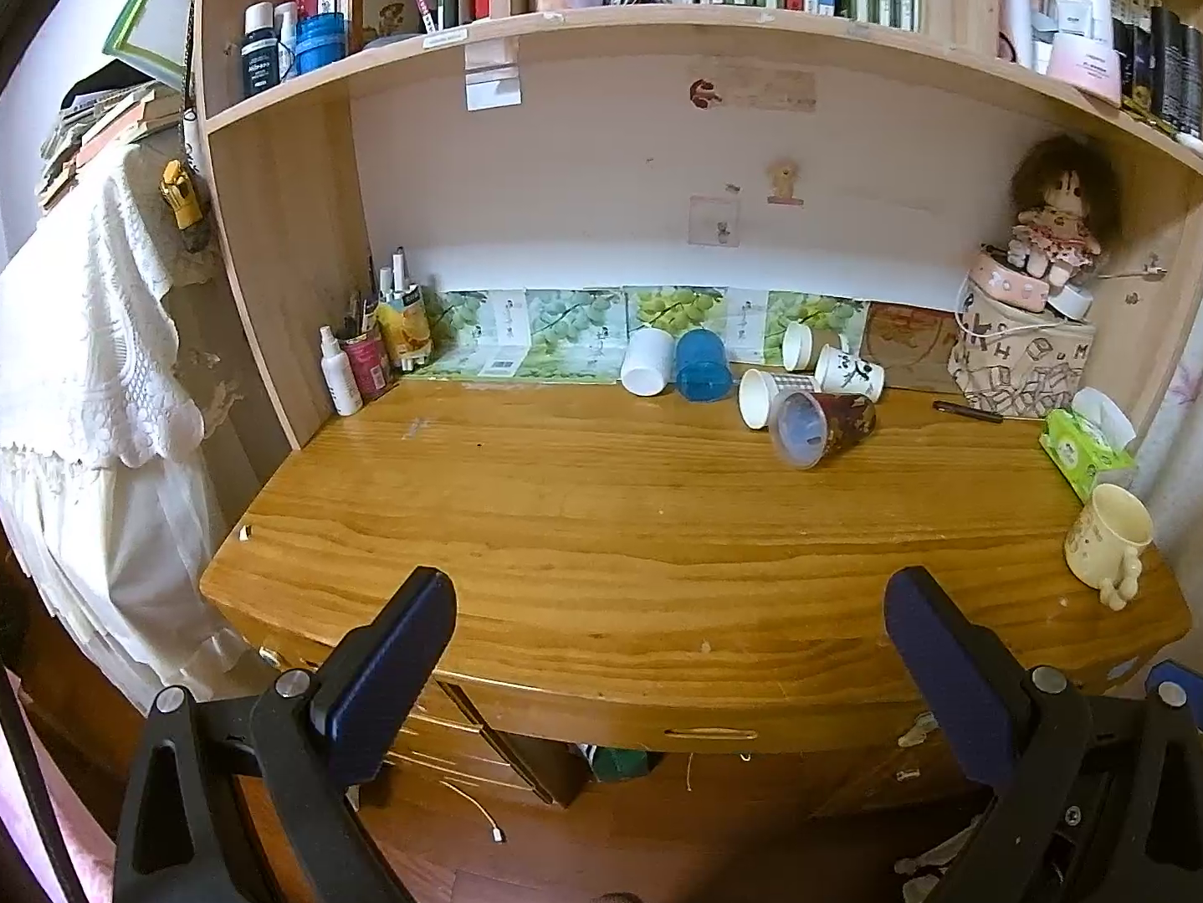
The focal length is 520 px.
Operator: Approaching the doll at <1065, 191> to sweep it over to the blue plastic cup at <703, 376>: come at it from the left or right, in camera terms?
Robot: right
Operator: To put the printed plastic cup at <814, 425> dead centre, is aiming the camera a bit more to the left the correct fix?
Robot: no
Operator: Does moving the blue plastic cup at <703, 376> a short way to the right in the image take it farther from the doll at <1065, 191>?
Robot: no
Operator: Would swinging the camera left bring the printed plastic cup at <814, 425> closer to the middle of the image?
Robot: no
